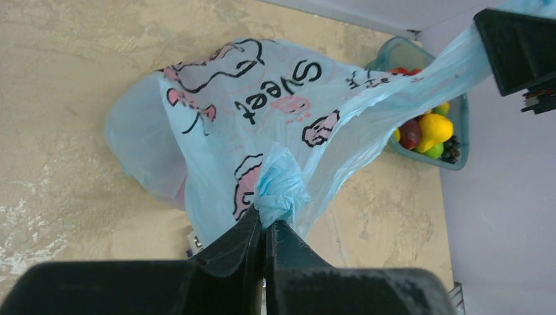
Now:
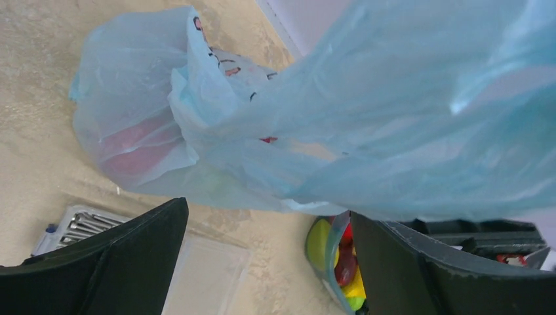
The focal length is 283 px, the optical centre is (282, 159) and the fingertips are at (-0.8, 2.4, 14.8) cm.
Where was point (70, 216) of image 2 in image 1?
[192, 240]
